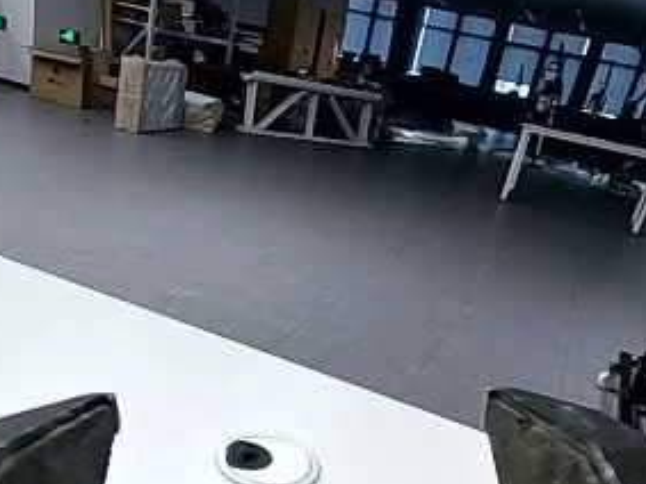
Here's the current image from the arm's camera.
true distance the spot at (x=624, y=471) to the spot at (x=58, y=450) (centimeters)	6
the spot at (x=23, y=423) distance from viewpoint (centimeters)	8
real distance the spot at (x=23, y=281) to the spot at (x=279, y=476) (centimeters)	31
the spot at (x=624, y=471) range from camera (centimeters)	7
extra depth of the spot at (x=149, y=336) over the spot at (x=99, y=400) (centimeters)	41
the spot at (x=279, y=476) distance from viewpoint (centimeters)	35
